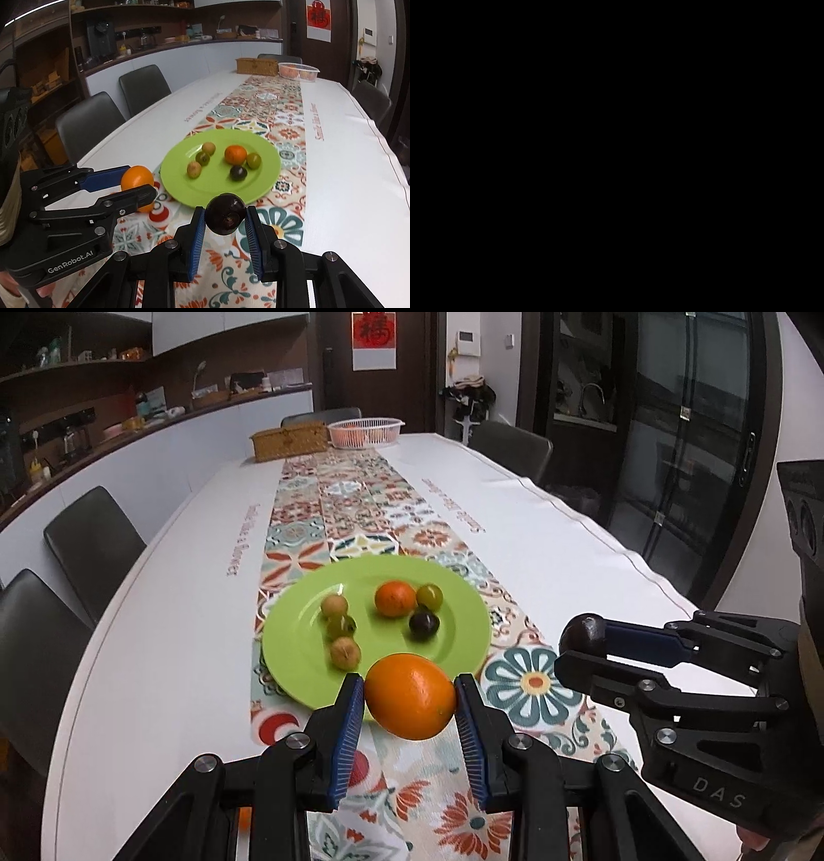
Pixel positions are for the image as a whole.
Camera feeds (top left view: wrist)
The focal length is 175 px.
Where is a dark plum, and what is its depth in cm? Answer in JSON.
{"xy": [224, 217], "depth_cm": 10.6}
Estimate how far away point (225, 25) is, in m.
1.730
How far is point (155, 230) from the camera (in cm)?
23.3
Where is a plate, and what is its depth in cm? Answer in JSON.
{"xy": [268, 173], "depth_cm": 28.5}
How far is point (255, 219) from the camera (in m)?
0.100
